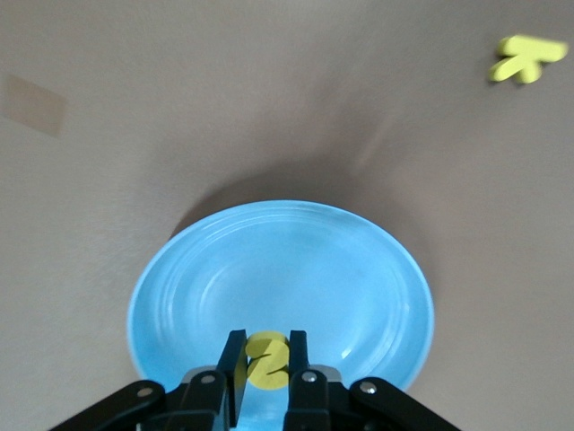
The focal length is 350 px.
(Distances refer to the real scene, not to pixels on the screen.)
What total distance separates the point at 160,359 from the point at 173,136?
0.151 meters

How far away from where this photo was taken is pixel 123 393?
10.9cm

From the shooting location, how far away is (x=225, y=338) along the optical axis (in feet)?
0.805

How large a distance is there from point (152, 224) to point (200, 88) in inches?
3.45

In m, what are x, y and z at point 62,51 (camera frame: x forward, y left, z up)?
(0.176, 0.116, 0.086)

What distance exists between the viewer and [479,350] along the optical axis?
27.1 centimetres

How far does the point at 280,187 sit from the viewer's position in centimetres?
21.1

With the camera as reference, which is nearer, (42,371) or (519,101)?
(519,101)

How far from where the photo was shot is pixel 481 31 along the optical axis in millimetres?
184

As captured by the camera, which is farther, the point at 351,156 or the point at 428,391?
the point at 428,391

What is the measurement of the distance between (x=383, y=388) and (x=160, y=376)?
184mm

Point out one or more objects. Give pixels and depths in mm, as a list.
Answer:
- blue plate [287, 270]: 227 mm

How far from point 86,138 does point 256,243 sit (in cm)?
11.3

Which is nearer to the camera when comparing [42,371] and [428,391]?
[42,371]

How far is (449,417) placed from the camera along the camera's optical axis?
0.299 meters

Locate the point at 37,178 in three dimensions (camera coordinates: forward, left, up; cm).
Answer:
(20.0, 14.7, 2.4)

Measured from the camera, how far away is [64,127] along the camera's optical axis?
7.47 inches

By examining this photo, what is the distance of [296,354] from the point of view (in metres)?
0.138
